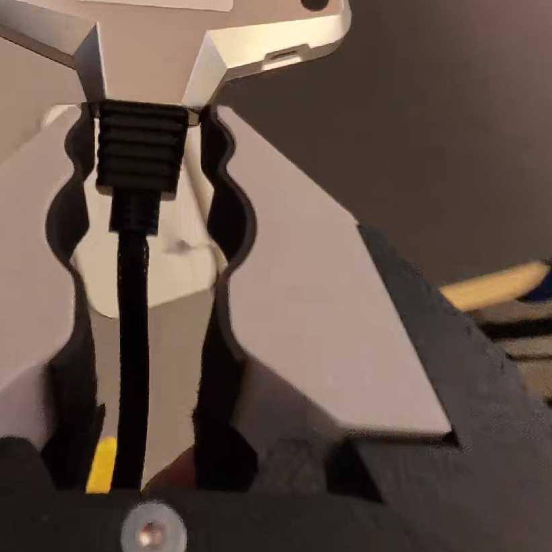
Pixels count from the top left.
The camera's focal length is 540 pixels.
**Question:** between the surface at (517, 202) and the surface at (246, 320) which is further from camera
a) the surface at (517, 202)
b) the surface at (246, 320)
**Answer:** a

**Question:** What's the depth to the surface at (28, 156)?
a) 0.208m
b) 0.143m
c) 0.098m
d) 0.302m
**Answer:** c

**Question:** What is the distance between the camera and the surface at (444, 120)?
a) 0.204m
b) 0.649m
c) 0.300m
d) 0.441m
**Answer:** d

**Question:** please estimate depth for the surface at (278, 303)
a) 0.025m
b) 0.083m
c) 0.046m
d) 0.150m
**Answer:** b

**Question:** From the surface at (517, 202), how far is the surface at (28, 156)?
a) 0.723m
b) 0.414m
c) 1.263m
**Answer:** b

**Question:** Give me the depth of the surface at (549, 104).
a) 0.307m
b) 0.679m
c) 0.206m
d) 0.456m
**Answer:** d

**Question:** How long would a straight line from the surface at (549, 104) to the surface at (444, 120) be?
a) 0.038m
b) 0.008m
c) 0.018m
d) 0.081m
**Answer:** d

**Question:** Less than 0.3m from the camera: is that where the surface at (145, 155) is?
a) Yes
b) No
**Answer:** a

